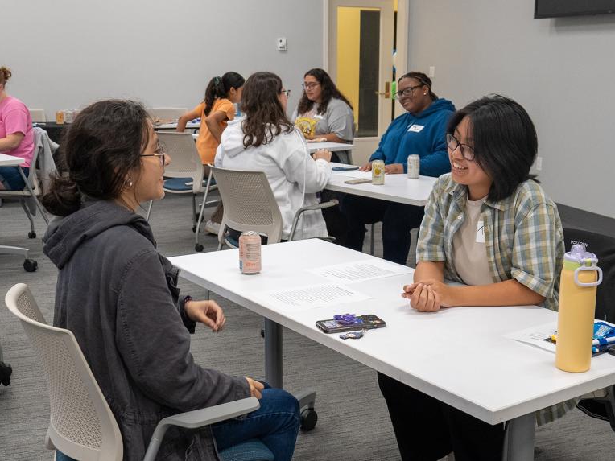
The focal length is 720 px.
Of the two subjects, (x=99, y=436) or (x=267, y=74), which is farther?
(x=267, y=74)

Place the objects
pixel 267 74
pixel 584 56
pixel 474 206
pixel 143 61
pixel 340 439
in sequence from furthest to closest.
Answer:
pixel 143 61, pixel 584 56, pixel 267 74, pixel 340 439, pixel 474 206

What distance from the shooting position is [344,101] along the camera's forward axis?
6040 mm

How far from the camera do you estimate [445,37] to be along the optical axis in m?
8.07

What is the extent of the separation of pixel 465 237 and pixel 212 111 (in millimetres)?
4128

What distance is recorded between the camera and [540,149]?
6700 mm

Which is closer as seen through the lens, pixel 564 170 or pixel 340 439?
pixel 340 439

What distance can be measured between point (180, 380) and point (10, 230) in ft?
16.8

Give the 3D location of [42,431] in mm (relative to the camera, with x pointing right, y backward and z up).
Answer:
(-968, -2638, -734)

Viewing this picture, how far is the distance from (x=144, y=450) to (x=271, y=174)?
7.59ft

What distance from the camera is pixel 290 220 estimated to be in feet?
11.9

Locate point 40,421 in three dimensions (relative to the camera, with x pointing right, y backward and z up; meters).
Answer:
(-1.00, -2.71, -0.72)

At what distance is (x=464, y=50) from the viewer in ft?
25.1

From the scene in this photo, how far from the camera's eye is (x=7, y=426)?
2.69 metres

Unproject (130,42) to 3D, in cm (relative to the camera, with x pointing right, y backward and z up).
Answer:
(-202, -823, 214)

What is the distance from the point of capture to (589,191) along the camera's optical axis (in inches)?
243

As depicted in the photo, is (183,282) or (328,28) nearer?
(183,282)

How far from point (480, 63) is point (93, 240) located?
21.7 ft

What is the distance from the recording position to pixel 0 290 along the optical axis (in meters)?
4.33

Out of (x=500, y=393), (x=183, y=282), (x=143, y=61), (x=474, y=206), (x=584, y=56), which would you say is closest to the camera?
(x=500, y=393)

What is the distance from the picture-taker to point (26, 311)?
1512 mm

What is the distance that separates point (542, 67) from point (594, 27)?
0.67m

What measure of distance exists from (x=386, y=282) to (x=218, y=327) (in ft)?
1.61
